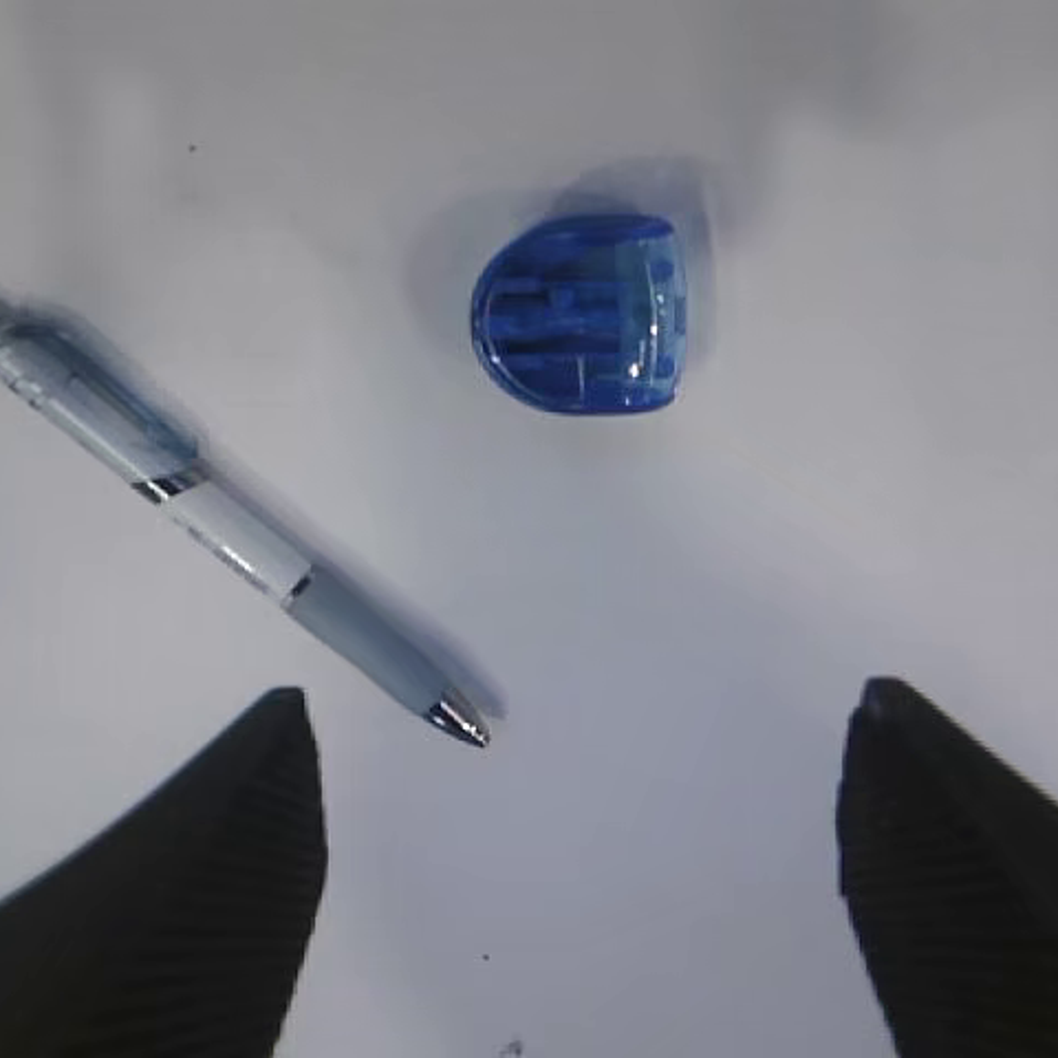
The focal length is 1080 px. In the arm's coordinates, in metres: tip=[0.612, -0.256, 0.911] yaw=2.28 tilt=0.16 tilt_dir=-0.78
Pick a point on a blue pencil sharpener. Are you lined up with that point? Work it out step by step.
Blue pencil sharpener: pixel (583, 303)
Going straight down, the gripper lands at: (642, 410)
Gap right in the picture: about -0.011 m
Gap up in the picture: about 0.020 m
Picture right, in the arm's axes = (cos(yaw), sin(yaw)) = (cos(2.28), sin(2.28)) = (-0.651, 0.759)
Picture up, in the arm's axes = (-sin(yaw), cos(yaw)) = (-0.759, -0.651)
Move = gap right * picture right + gap up * picture up = -0.011 * (-0.651, 0.759) + 0.020 * (-0.759, -0.651) = (-0.008, -0.021) m
Target = tip + move = (0.612, -0.256) + (-0.008, -0.021) = (0.604, -0.277) m
Distance to move = sqrt((-0.008)^2 + (-0.021)^2) = 0.022 m
Lined up (within 0.02 m)? 0.022 >= 0.02, so no
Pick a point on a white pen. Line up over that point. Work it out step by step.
White pen: pixel (34, 351)
Going straight down, the gripper lands at: (642, 410)
Gap right in the picture: about -0.127 m
Gap up in the picture: about 0.004 m
Picture right, in the arm's axes = (cos(yaw), sin(yaw)) = (cos(2.28), sin(2.28)) = (-0.651, 0.759)
Picture up, in the arm's axes = (-sin(yaw), cos(yaw)) = (-0.759, -0.651)
Move = gap right * picture right + gap up * picture up = -0.127 * (-0.651, 0.759) + 0.004 * (-0.759, -0.651) = (0.080, -0.099) m
Target = tip + move = (0.612, -0.256) + (0.080, -0.099) = (0.692, -0.355) m
Distance to move = sqrt(0.080^2 + (-0.099)^2) = 0.127 m
Lined up already (within 0.02 m)? 0.127 >= 0.02, so no
